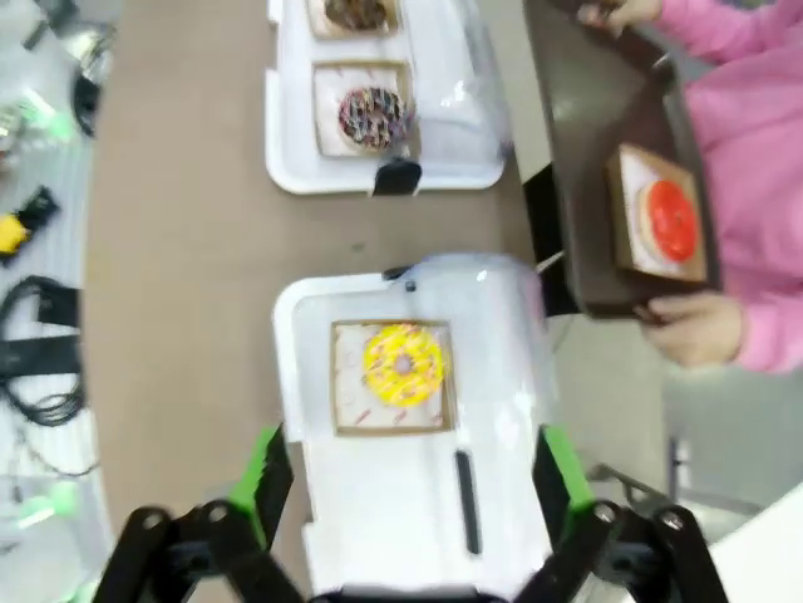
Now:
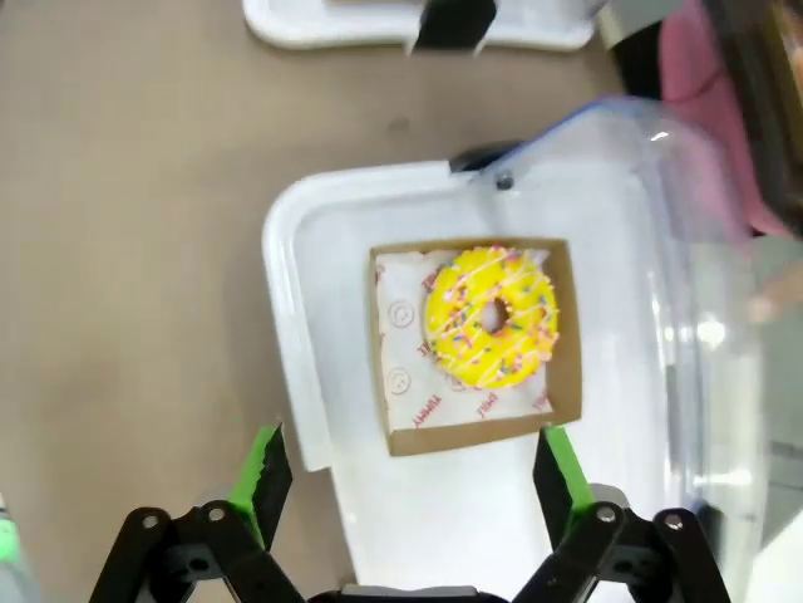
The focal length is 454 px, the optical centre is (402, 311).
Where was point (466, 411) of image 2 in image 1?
[387, 419]
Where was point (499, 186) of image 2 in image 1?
[408, 289]
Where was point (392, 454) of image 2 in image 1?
[337, 435]
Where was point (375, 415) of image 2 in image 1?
[331, 415]
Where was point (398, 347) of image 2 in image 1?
[347, 378]
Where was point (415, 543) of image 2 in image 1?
[351, 499]
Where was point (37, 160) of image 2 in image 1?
[139, 246]
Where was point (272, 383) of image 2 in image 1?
[275, 392]
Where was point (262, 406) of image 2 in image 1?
[268, 405]
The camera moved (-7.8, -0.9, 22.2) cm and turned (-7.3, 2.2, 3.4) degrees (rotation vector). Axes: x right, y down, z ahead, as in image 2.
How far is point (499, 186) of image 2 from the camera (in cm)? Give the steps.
In image 1: (408, 289)
Lens distortion: small
Without the rotation = (408, 289) rotated by (7.3, -2.2, -3.4) degrees = (387, 231)
Shift in x = 387 - 499 = -112 px
Pixels from centre = 387 - 402 = -15 px
Depth = (focal length * move right - pixels from centre * move ahead) / shift = (454 * (-7.8) - (-15) * 22.2) / (-112) = (-3541.2 - (-333)) / (-112) = -3208.2 / (-112) = 28.6 cm
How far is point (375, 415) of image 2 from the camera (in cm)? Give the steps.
In image 1: (331, 415)
Lens distortion: small
Without the rotation = (331, 415) rotated by (7.3, -2.2, -3.4) degrees = (319, 360)
Shift in x = 319 - 375 = -56 px
Pixels from centre = 319 - 402 = -83 px
Depth = (focal length * move right - pixels from centre * move ahead) / shift = (454 * (-7.8) - (-83) * 22.2) / (-56) = (-3541.2 - (-1842.6)) / (-56) = -1698.6 / (-56) = 30.3 cm
